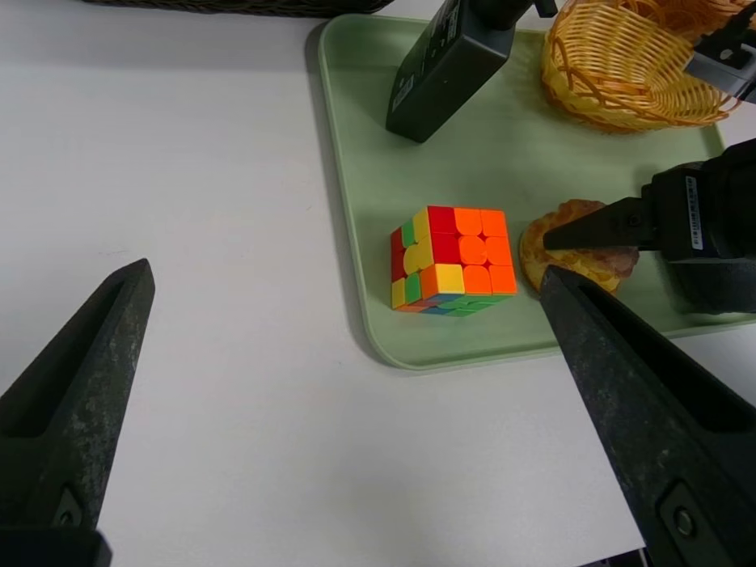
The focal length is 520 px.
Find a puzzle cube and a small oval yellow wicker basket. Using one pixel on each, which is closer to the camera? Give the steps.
Puzzle cube: pixel (454, 280), depth ≈ 30.3 cm
Small oval yellow wicker basket: pixel (616, 82), depth ≈ 44.5 cm
Depths: 30.3 < 44.5
Answer: puzzle cube
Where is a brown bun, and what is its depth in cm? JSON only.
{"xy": [606, 265], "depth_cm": 35.1}
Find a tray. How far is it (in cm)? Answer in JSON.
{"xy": [512, 158], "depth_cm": 41.1}
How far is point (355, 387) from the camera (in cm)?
33.2
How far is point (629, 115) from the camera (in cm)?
39.5
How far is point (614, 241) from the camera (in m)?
0.311
